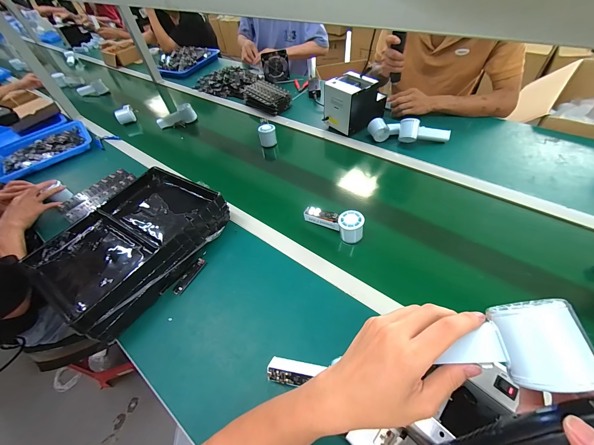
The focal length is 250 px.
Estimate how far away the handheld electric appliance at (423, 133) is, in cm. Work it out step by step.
Edges: (399, 131), (450, 131)
Physical size: about 16.0 cm
Size in the image = 450 - 399 = 51 px
Distance from the camera = focal length * physical size / size in the image = 250 * 16.0 / 51 = 78.4 cm
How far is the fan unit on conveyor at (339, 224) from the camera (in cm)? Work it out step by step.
Edges: (303, 216), (364, 222)
Physical size: about 14.9 cm
Size in the image = sqrt((364 - 303)^2 + (222 - 216)^2) = 61 px
Distance from the camera = focal length * physical size / size in the image = 250 * 14.9 / 61 = 61.1 cm
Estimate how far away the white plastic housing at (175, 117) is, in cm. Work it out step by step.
Edges: (160, 128), (192, 108)
Physical size: about 15.7 cm
Size in the image = sqrt((192 - 160)^2 + (128 - 108)^2) = 38 px
Distance from the camera = focal length * physical size / size in the image = 250 * 15.7 / 38 = 103.3 cm
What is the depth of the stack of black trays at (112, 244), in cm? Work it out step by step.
Edges: (70, 326), (216, 191)
Physical size: about 48.1 cm
Size in the image = sqrt((216 - 70)^2 + (326 - 191)^2) = 199 px
Distance from the camera = focal length * physical size / size in the image = 250 * 48.1 / 199 = 60.4 cm
